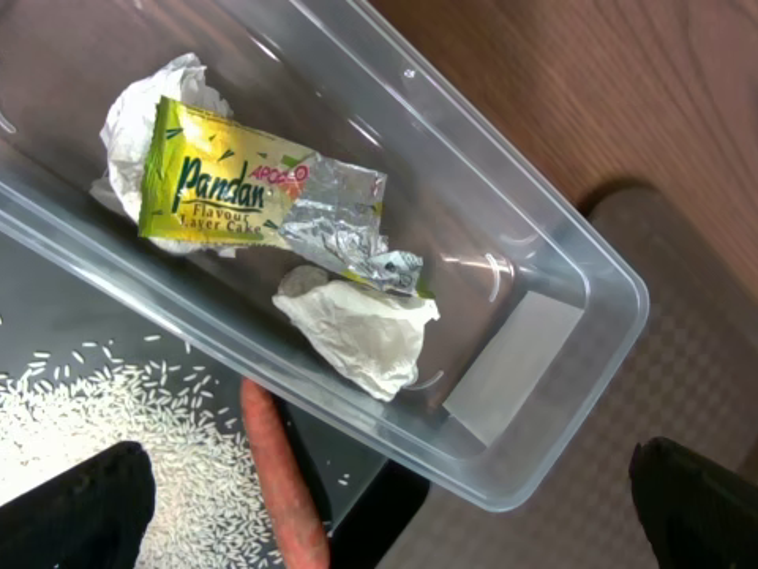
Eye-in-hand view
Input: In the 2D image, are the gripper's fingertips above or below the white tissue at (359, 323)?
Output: below
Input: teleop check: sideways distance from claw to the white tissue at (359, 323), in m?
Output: 0.015 m left
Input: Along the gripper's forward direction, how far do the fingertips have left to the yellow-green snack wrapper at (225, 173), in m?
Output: roughly 0.151 m
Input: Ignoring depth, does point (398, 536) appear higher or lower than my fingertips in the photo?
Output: lower
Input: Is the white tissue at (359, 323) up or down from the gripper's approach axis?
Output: down
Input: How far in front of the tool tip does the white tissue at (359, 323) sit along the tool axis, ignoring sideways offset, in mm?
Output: roughly 156 mm
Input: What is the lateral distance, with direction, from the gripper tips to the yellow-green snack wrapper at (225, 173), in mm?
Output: 71 mm left
